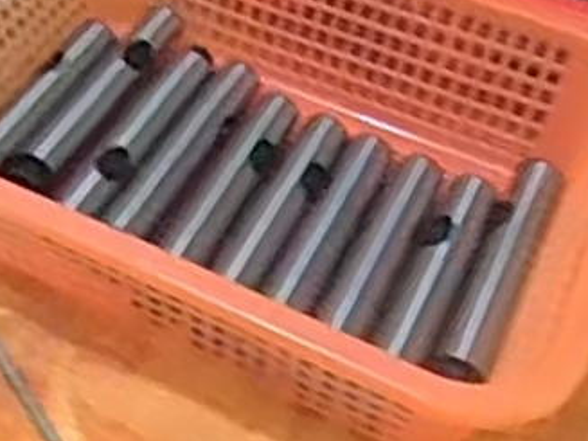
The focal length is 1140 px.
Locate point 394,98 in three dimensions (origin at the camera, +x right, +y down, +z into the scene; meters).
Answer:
(0.056, -0.068, 0.635)

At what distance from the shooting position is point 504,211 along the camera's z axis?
58.4 centimetres

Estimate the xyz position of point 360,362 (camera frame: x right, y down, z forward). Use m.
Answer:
(0.024, 0.053, 0.434)

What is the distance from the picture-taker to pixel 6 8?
589 millimetres

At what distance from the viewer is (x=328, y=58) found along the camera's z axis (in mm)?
635

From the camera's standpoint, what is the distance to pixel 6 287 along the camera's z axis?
539 millimetres

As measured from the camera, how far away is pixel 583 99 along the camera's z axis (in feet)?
1.943

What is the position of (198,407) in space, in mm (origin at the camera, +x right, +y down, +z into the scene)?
(-43, 83, 513)

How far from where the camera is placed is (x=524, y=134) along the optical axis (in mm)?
620

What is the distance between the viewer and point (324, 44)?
630 mm

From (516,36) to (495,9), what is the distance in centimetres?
1.8

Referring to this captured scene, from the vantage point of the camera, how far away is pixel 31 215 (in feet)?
1.528

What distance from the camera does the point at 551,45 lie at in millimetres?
584
